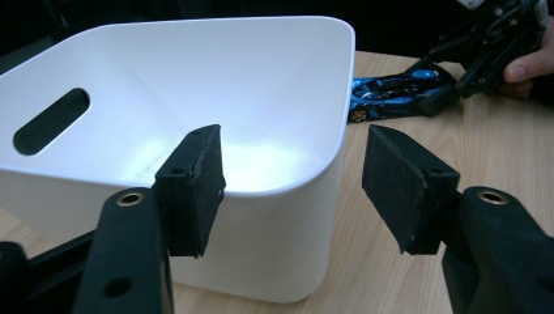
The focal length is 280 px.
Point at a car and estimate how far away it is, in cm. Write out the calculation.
Position in the image: (386, 97)
Endpoints: (397, 74), (404, 116)
Apparent size = √((404 - 397)² + (116 - 74)²) = 43 px
True size ≈ 5.5 cm
Depth = focal length × true size / apparent size = 280 × 5.5 / 43 = 35.8 cm
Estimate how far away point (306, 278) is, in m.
0.179
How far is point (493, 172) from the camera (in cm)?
28.6
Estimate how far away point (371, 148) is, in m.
0.106
